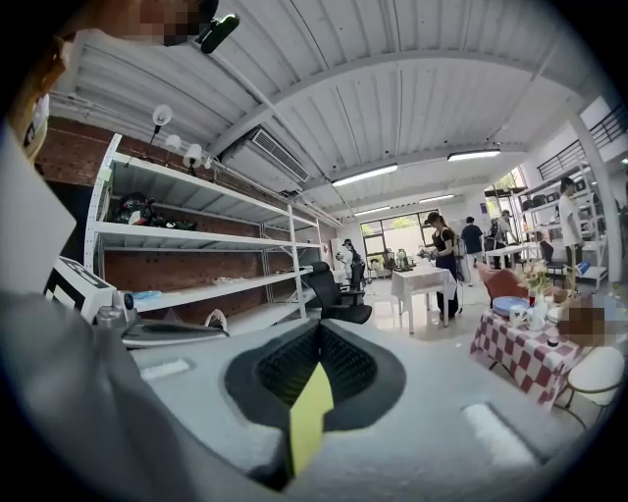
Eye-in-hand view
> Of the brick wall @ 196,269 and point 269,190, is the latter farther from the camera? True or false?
True
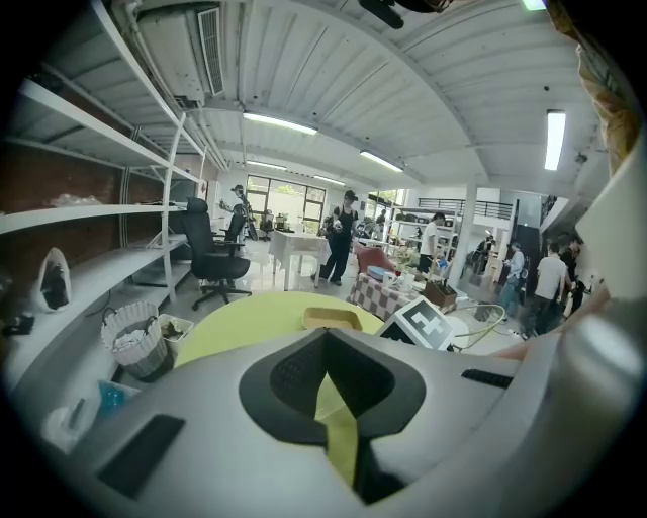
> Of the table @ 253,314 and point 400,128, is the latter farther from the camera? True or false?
True
